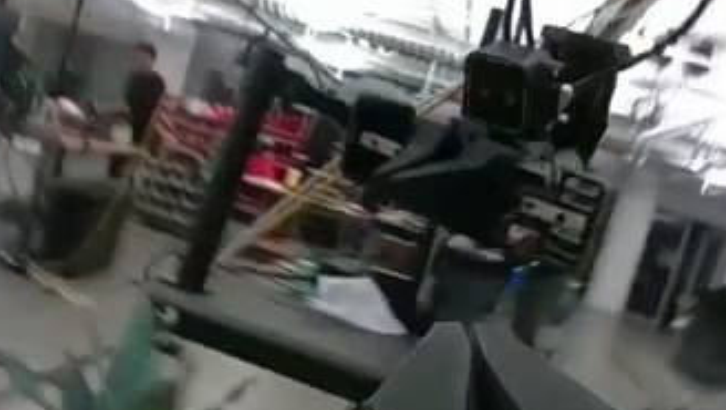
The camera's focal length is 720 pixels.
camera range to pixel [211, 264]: 1.13 metres
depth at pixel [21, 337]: 3.31 metres
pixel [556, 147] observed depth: 0.47 metres
